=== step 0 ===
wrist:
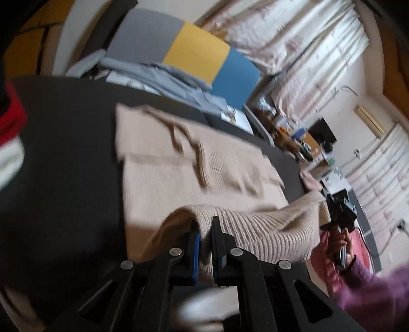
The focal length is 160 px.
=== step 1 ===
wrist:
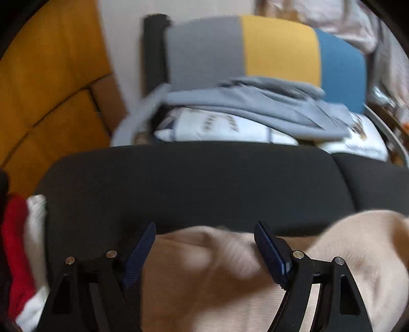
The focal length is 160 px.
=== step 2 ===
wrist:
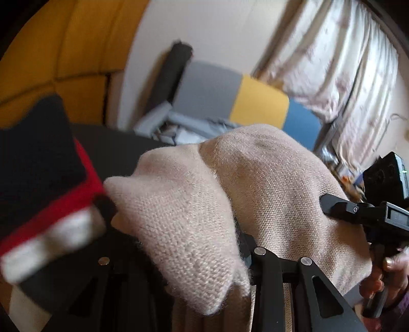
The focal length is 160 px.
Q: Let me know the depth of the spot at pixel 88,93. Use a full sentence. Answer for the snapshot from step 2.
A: The picture puts the spot at pixel 88,93 at a depth of 63 centimetres.
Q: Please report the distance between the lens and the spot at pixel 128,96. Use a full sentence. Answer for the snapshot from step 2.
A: The estimated depth of the spot at pixel 128,96 from the camera is 111 centimetres.
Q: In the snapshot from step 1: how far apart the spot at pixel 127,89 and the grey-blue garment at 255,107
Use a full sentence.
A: The grey-blue garment at 255,107 lies at a distance from the spot at pixel 127,89 of about 102 centimetres.
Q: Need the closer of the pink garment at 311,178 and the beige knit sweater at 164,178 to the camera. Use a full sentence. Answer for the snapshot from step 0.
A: Between the pink garment at 311,178 and the beige knit sweater at 164,178, the one that comes first in depth is the beige knit sweater.
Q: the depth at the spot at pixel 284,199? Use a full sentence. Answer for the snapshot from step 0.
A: In camera coordinates, the spot at pixel 284,199 has a depth of 48 centimetres.
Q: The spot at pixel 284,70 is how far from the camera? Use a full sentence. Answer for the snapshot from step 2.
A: The spot at pixel 284,70 appears at a camera distance of 87 centimetres.
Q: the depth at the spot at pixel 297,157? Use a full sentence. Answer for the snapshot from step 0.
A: The spot at pixel 297,157 is at a depth of 185 centimetres.
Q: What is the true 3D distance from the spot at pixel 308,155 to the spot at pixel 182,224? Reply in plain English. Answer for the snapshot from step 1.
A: Straight-line distance, the spot at pixel 308,155 to the spot at pixel 182,224: 25 centimetres.
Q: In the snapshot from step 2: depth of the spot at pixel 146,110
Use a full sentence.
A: The spot at pixel 146,110 is at a depth of 98 centimetres.
